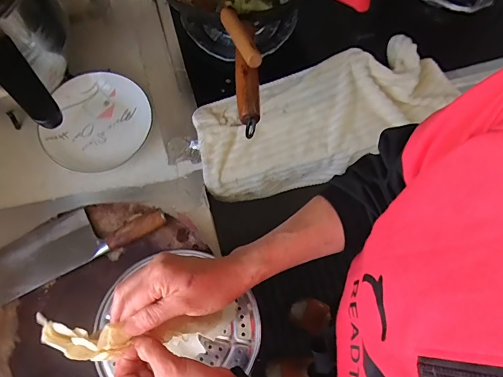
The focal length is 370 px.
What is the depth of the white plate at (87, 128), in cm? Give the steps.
Edge pixels: (38, 127), (151, 127)
Actual span ≈ 20.6 cm
Span in the image = 151 - 38 = 113 px
Distance = focal length * actual span / span in the image = 370 * 20.6 / 113 = 67.5 cm
